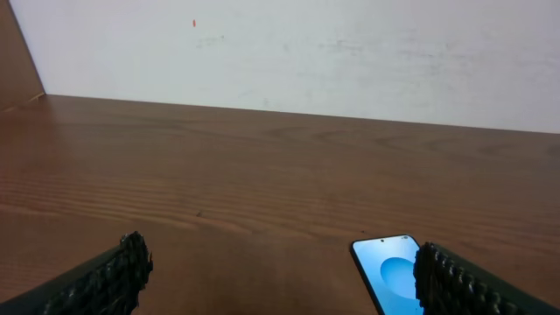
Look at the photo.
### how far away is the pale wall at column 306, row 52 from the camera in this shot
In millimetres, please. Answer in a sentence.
The camera sees the pale wall at column 306, row 52 at a depth of 562 mm.

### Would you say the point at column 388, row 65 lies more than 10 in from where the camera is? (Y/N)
Y

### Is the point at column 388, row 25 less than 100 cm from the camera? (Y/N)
Y

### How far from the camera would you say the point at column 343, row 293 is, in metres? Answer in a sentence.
From where the picture was taken, the point at column 343, row 293 is about 0.268 m away.

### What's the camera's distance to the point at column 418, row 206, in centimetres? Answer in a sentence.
In this image, the depth of the point at column 418, row 206 is roughly 38.2 cm.

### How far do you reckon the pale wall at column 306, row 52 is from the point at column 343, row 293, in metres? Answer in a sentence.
From the pale wall at column 306, row 52 to the point at column 343, row 293 it is 0.446 m.

